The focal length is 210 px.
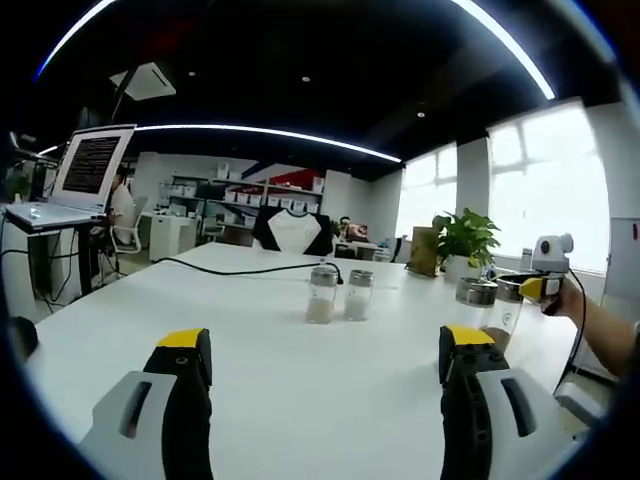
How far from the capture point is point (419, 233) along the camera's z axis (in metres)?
1.066

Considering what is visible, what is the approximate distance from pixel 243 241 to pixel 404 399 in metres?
4.841

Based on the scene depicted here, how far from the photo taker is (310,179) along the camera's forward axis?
523.1 cm

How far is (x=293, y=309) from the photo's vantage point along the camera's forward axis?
14.87 inches

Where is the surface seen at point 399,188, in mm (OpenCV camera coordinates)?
(1585, -1096, 4368)

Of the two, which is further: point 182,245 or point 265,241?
point 182,245

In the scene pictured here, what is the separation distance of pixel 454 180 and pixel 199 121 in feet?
15.836

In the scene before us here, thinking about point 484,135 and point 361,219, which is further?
point 361,219

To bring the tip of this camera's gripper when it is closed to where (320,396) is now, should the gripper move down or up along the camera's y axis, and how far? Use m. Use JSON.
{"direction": "down", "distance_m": 0.097}

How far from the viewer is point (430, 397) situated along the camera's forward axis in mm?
154

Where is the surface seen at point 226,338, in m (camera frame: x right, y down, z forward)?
(-0.129, 0.128, 0.229)

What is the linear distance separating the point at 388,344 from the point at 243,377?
211mm

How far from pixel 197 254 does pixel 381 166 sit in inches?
203.16

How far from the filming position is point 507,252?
1844mm

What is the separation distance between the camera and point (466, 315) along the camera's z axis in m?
0.192

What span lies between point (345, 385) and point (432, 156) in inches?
161.94

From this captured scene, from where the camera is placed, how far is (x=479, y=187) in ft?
7.556

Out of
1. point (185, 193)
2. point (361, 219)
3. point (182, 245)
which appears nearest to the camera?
point (182, 245)

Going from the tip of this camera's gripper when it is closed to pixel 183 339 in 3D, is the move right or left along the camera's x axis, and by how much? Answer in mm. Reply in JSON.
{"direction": "left", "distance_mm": 69}

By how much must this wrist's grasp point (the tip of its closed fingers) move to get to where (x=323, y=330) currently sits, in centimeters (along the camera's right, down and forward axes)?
(-0.3, 9.3, 18.6)

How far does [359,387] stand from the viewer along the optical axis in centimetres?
17.8

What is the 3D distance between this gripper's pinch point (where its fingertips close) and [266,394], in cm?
10.8

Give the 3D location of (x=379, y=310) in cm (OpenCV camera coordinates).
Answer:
(11.4, 15.6, 43.3)

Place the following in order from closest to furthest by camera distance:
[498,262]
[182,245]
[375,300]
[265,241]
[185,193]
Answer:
1. [375,300]
2. [265,241]
3. [498,262]
4. [182,245]
5. [185,193]

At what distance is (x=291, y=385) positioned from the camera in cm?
16.9

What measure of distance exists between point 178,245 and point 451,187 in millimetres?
4478
